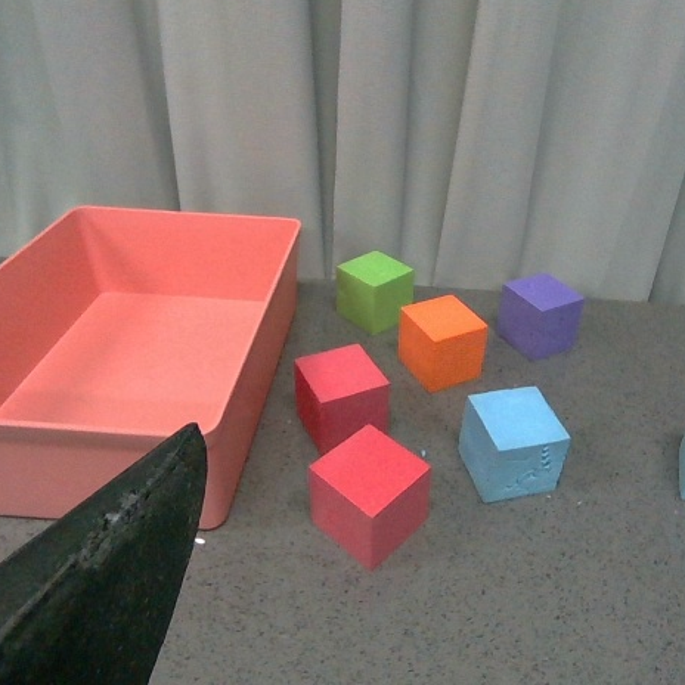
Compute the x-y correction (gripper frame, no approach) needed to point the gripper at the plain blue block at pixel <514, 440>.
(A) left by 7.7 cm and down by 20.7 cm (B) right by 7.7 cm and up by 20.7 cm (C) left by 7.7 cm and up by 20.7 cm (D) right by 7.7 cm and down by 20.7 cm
D

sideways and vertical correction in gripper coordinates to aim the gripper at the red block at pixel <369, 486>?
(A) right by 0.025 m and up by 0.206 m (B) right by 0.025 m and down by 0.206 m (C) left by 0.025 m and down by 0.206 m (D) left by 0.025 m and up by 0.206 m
C

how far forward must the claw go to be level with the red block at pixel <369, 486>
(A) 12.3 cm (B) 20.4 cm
B

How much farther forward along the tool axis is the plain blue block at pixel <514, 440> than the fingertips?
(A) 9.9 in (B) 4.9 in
A

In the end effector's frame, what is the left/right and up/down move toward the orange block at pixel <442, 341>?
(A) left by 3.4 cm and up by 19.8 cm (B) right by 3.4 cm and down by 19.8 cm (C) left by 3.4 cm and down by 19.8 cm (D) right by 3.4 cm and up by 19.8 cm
B

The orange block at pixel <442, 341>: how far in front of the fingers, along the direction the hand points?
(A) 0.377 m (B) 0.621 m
A

